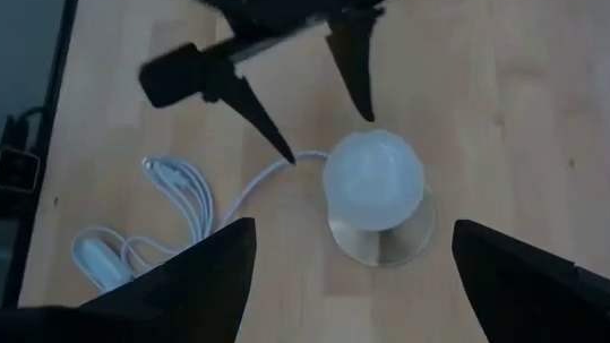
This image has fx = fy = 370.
Can you tell how far the spot at (252, 162) is from the camera in cm?
39.1

Depth to the spot at (484, 323), please. Report lengths in cm.
8.9

Please compute the straight-line distance between the spot at (56, 189) and the spot at (453, 6). Report lengths in cm.
49.4

Determine whether the spot at (156, 88) is positioned farther from the camera than the spot at (116, 257). Answer yes or no.
no

How far into the scene is the spot at (56, 189), counting from the camera in cm?
43.8

Is the spot at (453, 6) nearer than 80 centimeters to the camera or not? Answer yes or no.
yes

What depth would a depth sensor at the camera report for the spot at (467, 206) in cm?
33.3

